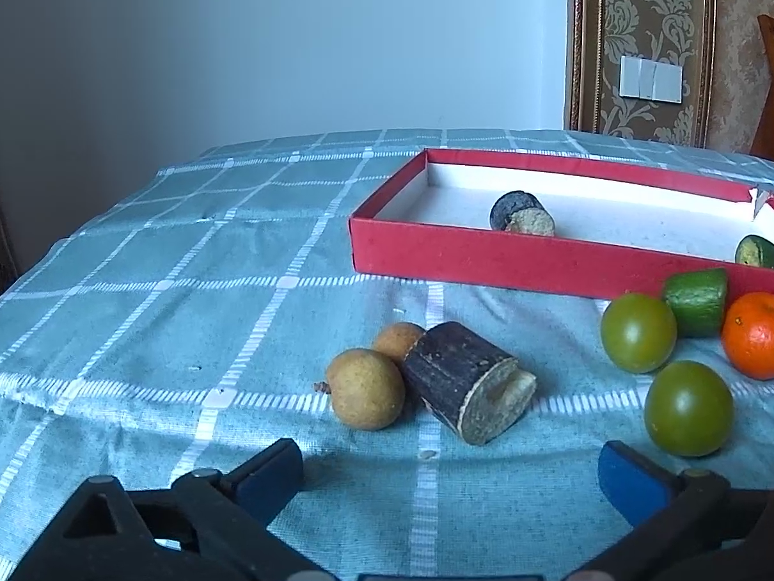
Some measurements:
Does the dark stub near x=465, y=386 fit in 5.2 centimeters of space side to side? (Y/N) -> Y.
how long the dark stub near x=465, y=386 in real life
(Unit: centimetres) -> 4.6 centimeters.
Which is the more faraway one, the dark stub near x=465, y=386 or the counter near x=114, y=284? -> The counter.
